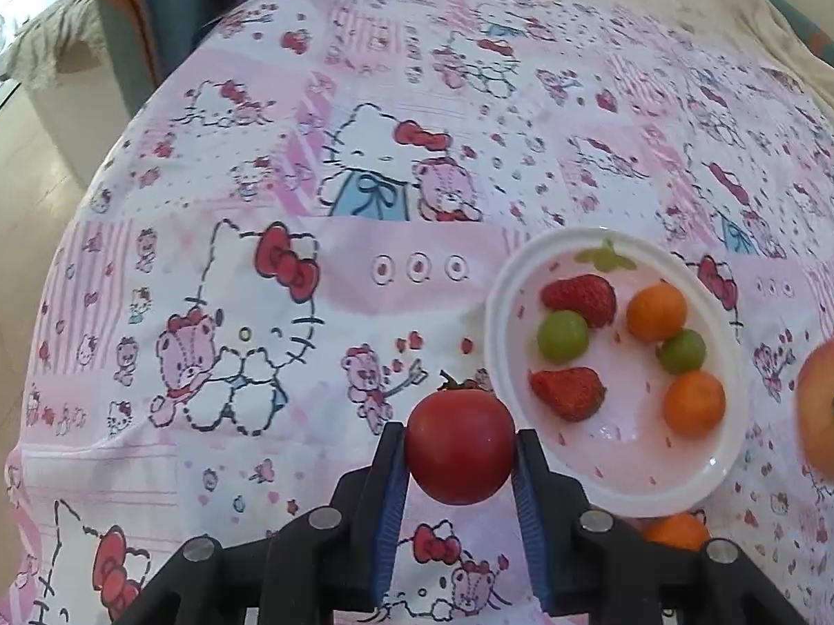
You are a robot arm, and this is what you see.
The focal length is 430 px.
**Measure the width of the tomato at (x=461, y=436) from the image.**
3.2 cm

**Let me know the depth of the pink patterned cloth.**
23.1 cm

**How long would a straight line from the small red fruit at (x=587, y=296) to the pink patterned cloth at (x=288, y=243) be?**
18.4 cm

**Is the tomato at (x=461, y=436) farther from the camera than the small red fruit at (x=587, y=296), or is it the other way around?**
the small red fruit

